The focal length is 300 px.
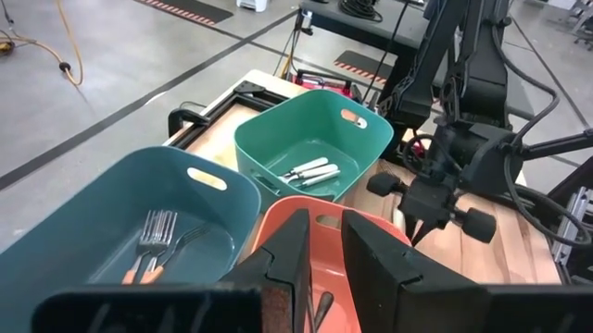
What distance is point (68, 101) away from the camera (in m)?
1.87

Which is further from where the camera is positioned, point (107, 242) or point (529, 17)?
point (529, 17)

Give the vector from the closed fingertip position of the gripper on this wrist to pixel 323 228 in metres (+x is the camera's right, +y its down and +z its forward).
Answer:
(0.024, 0.062, 0.303)

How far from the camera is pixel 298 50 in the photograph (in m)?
3.13

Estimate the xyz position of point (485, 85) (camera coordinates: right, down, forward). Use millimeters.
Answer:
(242, -109, 388)

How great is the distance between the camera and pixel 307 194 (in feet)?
1.29

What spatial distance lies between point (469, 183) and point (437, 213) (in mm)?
61

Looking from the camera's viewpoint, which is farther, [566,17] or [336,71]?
[566,17]

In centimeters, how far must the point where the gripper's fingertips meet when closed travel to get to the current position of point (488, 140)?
32.5

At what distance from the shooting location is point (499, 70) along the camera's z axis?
39.5 cm

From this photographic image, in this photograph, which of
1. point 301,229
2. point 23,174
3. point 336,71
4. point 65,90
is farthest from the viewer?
point 336,71

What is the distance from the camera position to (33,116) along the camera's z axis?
1721 millimetres

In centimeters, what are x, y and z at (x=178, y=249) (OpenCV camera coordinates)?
(-17.0, 11.3, 42.1)

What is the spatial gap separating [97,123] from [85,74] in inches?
23.99

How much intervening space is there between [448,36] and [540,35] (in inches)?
246.02

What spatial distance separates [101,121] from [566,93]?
4837 millimetres

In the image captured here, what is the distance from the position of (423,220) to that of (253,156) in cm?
29.6

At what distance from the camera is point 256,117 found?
0.49 m

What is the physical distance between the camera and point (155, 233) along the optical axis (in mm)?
425

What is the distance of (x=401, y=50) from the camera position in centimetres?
88.7

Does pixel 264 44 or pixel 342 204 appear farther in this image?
pixel 264 44

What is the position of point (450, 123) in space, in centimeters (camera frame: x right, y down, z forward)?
(20.1, -6.1, 39.7)

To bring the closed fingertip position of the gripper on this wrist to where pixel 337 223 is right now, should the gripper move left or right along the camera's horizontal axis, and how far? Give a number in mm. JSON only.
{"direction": "right", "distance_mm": 44}

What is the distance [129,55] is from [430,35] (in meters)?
2.57

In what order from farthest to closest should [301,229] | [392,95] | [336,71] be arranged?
[336,71]
[392,95]
[301,229]

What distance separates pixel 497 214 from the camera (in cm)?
63.0

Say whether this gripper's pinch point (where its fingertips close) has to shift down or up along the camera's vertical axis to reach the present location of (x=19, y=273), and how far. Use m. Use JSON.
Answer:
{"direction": "down", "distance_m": 0.081}
